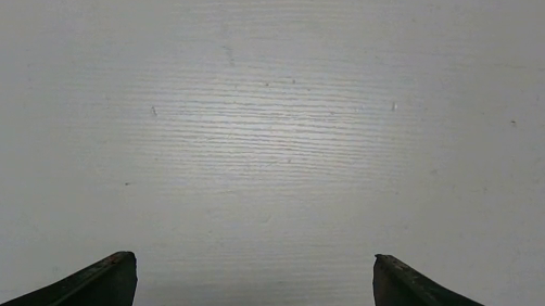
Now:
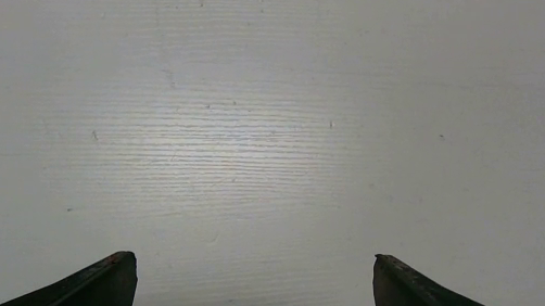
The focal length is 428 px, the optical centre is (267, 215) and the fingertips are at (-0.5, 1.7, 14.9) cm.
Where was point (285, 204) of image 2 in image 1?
[341, 187]
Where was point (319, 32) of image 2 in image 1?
[386, 8]
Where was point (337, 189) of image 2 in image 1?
[395, 174]
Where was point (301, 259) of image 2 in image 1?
[354, 245]
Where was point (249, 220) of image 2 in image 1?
[303, 202]
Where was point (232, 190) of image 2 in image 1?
[288, 171]
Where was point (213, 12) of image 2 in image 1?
out of view
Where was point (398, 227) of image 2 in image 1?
[459, 217]
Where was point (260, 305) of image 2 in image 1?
[308, 289]
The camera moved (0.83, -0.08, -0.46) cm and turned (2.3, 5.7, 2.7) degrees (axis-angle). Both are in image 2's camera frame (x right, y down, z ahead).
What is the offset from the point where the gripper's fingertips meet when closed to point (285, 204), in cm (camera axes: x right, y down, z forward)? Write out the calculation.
Match in image 1: (341, 187)
Lens distortion: small
Corrected for the turn = (341, 187) rotated by (-2.3, -5.7, -2.7) degrees = (297, 202)
Disparity in x = 297 - 285 = 12 px
Pixels from centre = 297 - 267 = 30 px
Depth = (focal length * move right - pixels from centre * move ahead) / disparity = (428 * 0.83 - 30 * (-0.46)) / 12 = (355.24 - (-13.8)) / 12 = 369.04 / 12 = 30.8 cm
Right of the camera = (x - centre x) * depth / focal length = (285 - 267) * 30.8 / 428 = 1.3 cm
Down from the camera = (y - centre y) * depth / focal length = (204 - 215) * 30.8 / 428 = -0.8 cm
Offset = (right, down, depth) - fingertips = (1.3, -0.8, 30.8) - (-0.5, 1.7, 14.9) = (1.8, -2.5, 15.9) cm
Between the fingers? no
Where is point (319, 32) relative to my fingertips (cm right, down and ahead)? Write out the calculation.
Match in image 1: (386, 8)
Lens distortion: small, but the shift is too small to rely on once the turn is undone
Depth ≈ 31.3 cm
Right of the camera ≈ 3.8 cm
Down from the camera ≈ -13.6 cm
Offset = (right, down, depth) - fingertips = (3.8, -13.6, 31.3) - (-0.5, 1.7, 14.9) = (4.3, -15.3, 16.4) cm
Between the fingers? no
